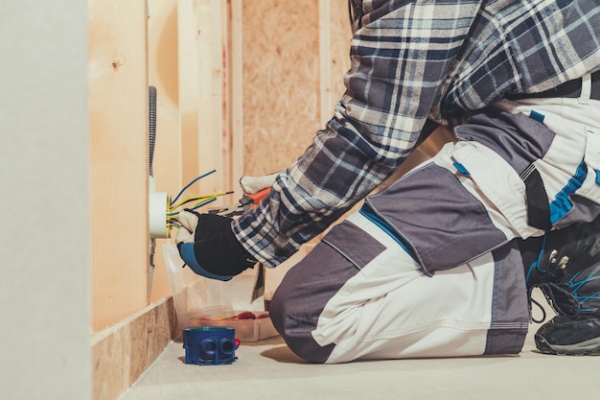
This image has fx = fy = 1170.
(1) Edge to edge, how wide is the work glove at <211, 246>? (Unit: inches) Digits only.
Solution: 4.5
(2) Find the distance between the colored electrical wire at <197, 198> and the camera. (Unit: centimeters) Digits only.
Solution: 173.5
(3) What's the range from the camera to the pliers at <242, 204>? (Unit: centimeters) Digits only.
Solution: 171.8
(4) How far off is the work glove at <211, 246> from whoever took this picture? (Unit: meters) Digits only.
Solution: 1.614
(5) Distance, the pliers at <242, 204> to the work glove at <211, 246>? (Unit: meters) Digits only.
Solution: 0.123
